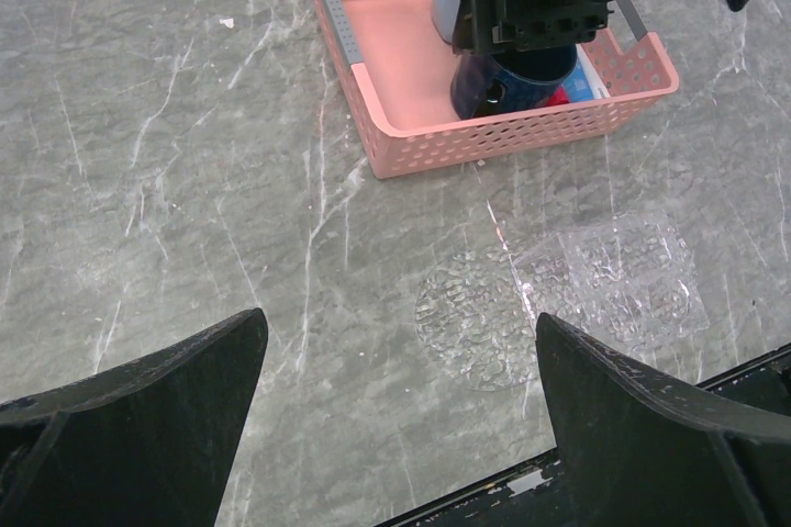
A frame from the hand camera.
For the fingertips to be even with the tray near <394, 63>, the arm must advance 13.9 in.
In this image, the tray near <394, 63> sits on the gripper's left.
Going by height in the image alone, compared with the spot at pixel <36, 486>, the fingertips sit higher.
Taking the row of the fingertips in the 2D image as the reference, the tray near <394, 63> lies above it.
